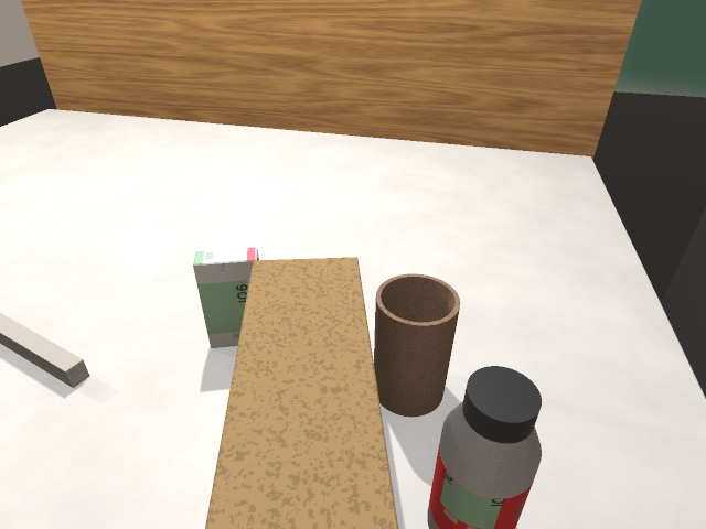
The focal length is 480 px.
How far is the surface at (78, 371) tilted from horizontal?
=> about 90°
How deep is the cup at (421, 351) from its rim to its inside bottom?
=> about 2.9 inches
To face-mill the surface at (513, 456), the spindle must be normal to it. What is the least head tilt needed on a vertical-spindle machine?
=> about 67°
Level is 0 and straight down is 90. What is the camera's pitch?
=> about 34°
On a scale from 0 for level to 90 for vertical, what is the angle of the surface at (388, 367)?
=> about 89°
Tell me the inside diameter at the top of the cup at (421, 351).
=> about 1.7 inches
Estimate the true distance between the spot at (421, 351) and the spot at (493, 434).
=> about 3.5 inches
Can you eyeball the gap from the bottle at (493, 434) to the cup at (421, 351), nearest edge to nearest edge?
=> about 1.9 inches
